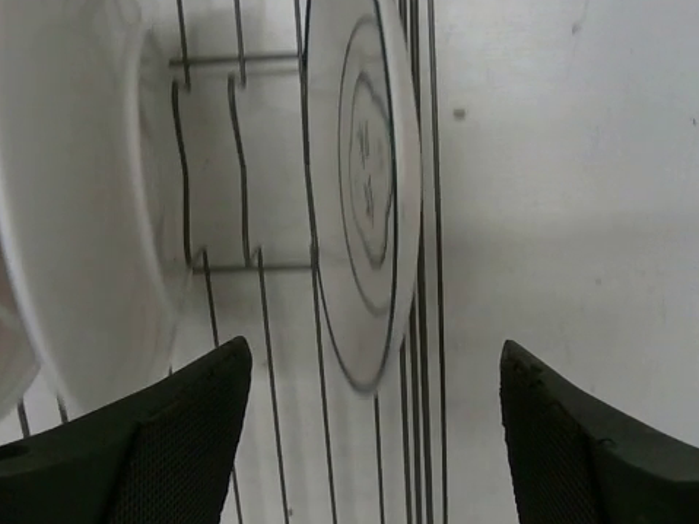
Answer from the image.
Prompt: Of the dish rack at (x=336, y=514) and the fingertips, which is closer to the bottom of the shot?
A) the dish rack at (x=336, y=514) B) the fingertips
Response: A

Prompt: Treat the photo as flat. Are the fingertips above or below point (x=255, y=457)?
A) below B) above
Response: B

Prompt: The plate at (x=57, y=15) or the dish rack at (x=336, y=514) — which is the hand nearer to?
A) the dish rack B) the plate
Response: B

